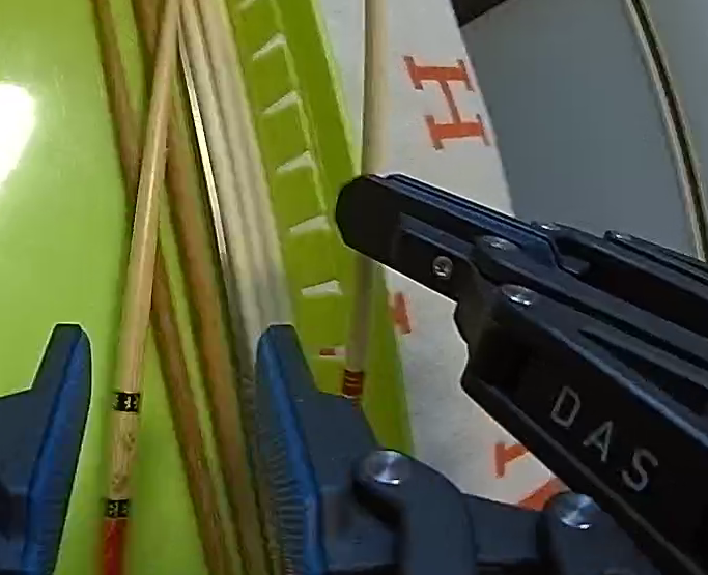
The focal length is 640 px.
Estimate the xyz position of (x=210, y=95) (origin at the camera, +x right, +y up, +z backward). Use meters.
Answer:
(-0.046, 0.063, -0.199)

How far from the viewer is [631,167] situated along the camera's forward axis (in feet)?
1.871

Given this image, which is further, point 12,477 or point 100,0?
point 100,0

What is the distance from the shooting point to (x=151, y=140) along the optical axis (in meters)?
0.184

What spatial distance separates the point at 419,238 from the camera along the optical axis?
0.461 ft

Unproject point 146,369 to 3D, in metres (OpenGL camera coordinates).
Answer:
(-0.060, -0.025, -0.182)

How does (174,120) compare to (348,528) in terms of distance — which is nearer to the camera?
(348,528)

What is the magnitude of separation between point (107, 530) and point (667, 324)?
0.152 metres

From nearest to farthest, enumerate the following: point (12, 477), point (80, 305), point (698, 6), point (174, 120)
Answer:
point (12, 477) → point (80, 305) → point (174, 120) → point (698, 6)

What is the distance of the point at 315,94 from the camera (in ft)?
0.620

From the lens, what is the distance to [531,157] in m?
0.649

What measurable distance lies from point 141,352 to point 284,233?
0.200 ft

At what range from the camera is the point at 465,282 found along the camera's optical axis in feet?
0.416

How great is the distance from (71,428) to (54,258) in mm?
93

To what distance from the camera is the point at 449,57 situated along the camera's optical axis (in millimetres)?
295

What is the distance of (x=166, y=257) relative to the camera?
0.187 metres

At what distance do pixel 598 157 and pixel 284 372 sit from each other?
56.4cm

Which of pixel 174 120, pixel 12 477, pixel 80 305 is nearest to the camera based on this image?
pixel 12 477

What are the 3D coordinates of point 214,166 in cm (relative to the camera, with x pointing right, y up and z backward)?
(-4.4, 3.9, -19.8)

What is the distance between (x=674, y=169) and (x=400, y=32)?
0.386 m

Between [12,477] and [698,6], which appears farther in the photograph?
[698,6]

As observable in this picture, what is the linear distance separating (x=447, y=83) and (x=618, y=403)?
237 mm

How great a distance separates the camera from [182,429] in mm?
185
